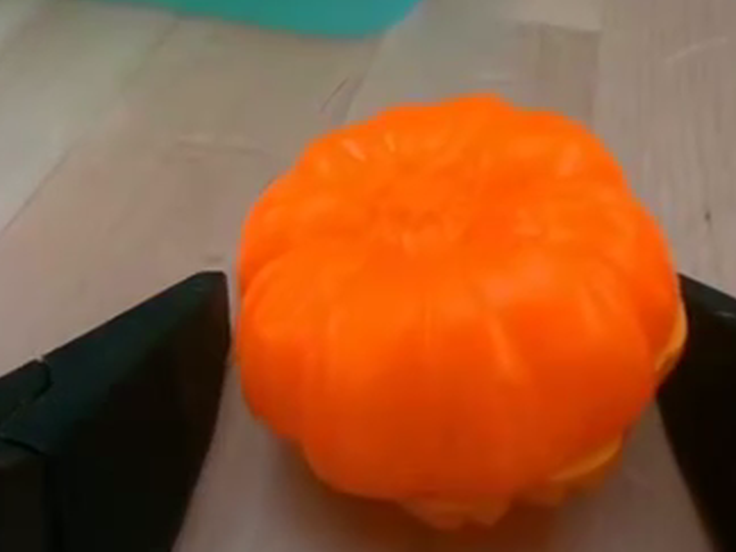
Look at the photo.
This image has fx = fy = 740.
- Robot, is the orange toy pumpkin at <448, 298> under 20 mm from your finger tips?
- No
